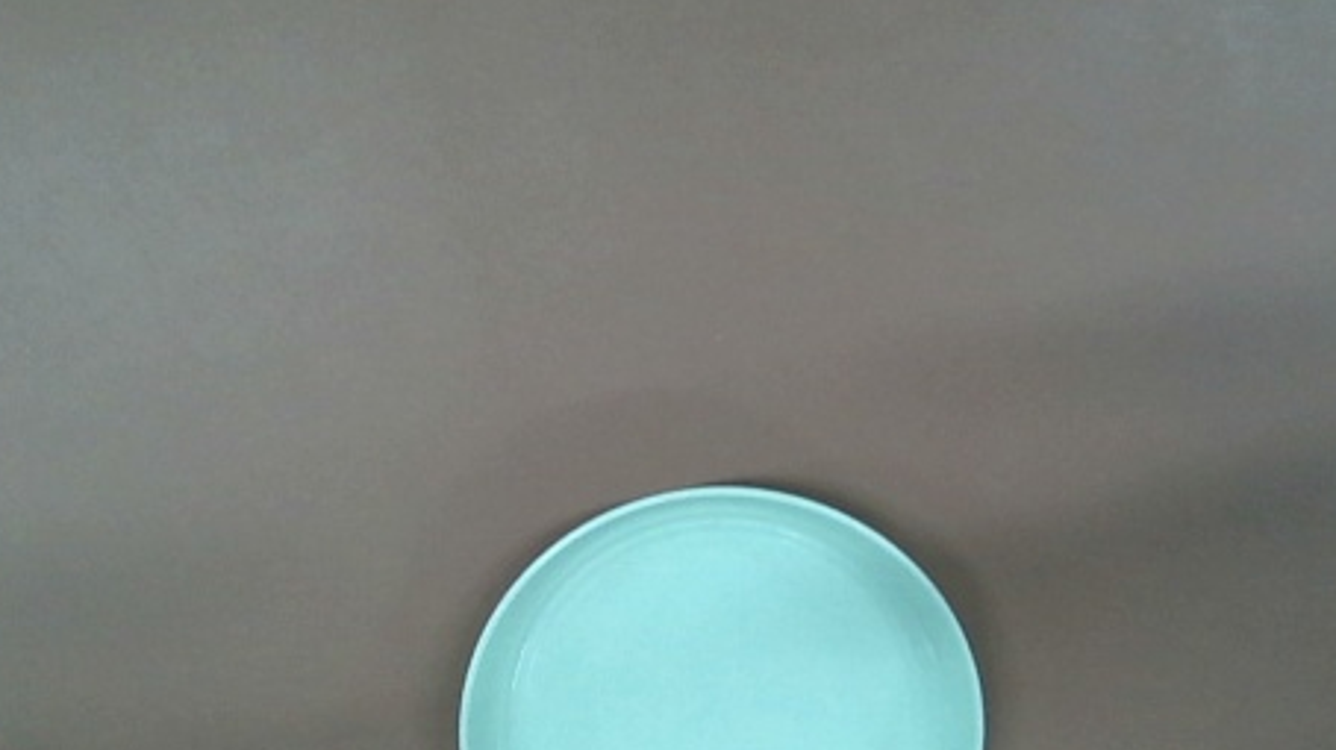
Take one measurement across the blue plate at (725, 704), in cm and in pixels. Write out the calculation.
Real span ≈ 19.6 cm
Edges: (463, 730), (981, 730)
Span in pixels = 981 − 463 = 518 px
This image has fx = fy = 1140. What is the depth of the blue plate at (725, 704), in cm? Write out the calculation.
Distance = focal length × real span / span in pixels = 1140 × 19.6 / 518 = 43.1 cm
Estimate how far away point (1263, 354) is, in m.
0.424
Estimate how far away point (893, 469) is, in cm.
43.2
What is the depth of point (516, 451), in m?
0.429
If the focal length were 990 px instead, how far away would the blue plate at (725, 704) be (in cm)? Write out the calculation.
Distance = focal length × real span / span in pixels = 990 × 19.6 / 518 = 37.5 cm
